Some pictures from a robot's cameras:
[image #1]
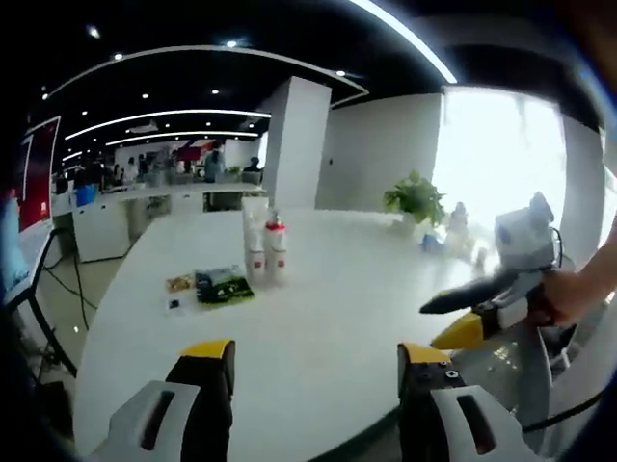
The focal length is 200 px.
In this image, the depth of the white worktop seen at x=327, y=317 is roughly 37 cm.
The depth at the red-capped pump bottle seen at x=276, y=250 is 42 cm.
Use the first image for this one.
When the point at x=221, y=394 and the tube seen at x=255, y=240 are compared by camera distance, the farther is the tube seen at x=255, y=240.
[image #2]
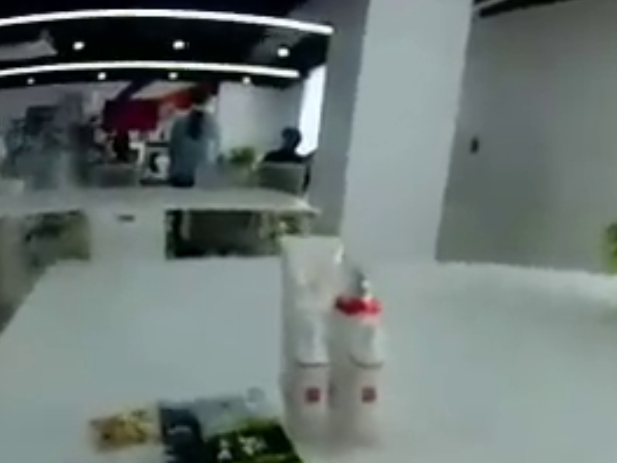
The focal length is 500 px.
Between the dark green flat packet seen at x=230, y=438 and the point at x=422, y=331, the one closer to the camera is the dark green flat packet seen at x=230, y=438.
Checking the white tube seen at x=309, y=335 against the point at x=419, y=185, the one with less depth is the white tube seen at x=309, y=335.
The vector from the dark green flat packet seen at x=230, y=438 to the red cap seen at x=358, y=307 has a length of 17 cm.
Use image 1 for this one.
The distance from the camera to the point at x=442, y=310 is 20 cm.
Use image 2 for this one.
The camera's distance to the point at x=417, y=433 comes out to 45 cm.
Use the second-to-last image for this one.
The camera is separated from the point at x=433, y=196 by 99 cm.
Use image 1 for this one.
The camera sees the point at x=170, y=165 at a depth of 383 cm.
